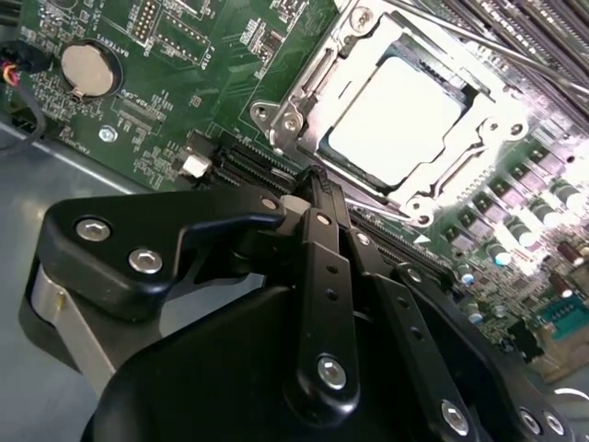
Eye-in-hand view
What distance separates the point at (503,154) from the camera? approx. 16.1cm
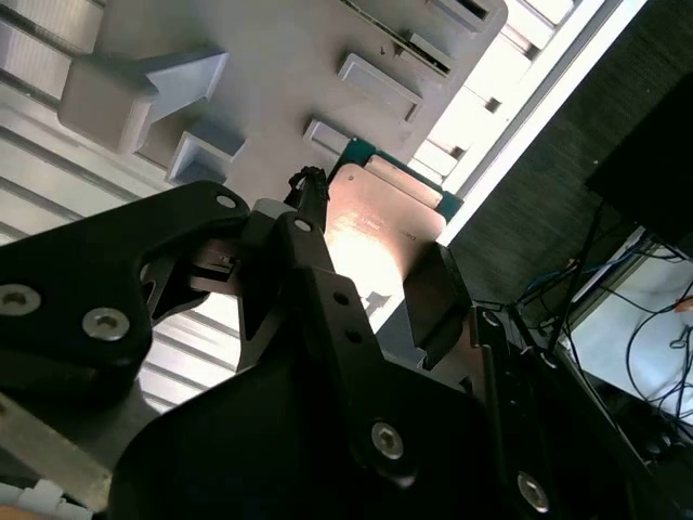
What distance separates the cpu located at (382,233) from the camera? approx. 15.3cm
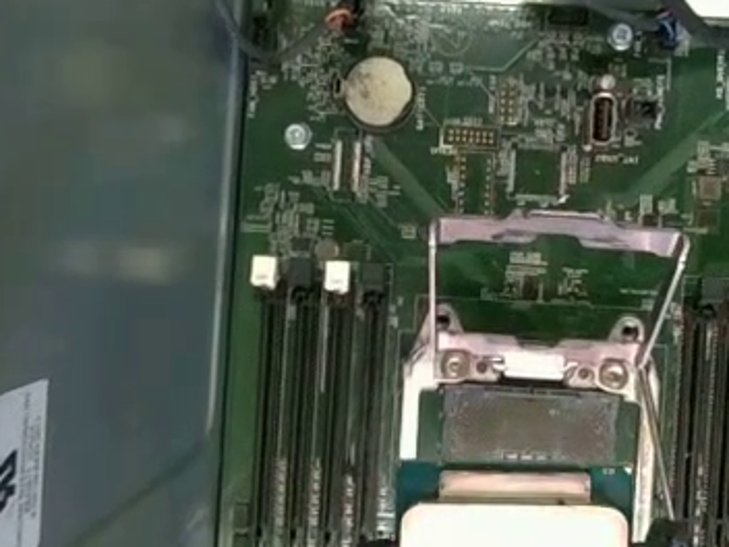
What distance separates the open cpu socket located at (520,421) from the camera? approx. 24.1cm
